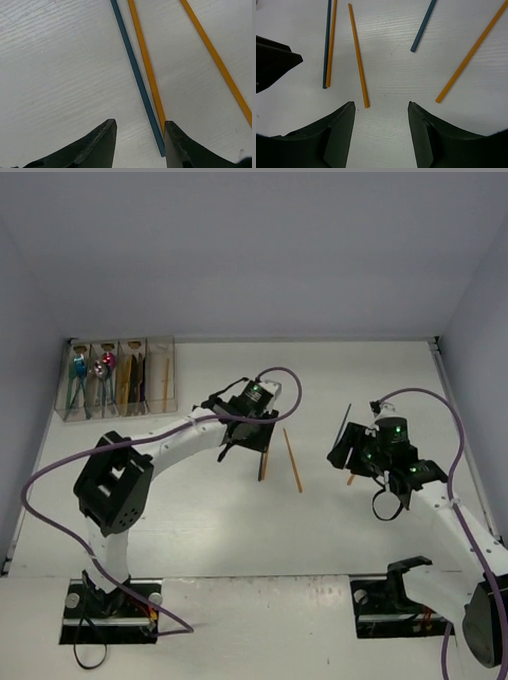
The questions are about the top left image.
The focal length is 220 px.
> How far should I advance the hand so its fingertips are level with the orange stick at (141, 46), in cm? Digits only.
7.4
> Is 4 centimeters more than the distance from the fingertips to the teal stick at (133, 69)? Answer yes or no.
no
